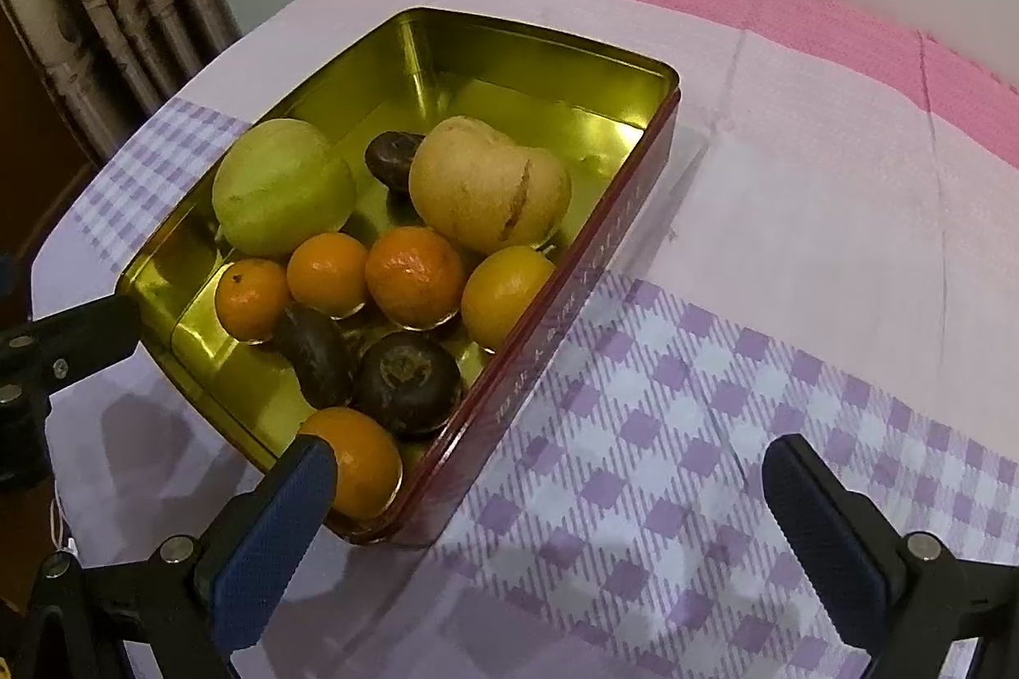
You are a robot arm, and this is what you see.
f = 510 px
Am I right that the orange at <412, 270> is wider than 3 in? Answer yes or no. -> No.
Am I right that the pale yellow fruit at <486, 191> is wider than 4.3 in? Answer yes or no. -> No.
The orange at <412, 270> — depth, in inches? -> About 7.3 in from the camera.
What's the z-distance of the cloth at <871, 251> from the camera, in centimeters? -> Estimated at 22.0 cm.
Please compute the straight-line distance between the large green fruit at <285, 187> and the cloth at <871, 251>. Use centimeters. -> Around 27.4 cm.
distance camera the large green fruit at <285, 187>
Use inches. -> The camera is 7.3 in from the large green fruit at <285, 187>.
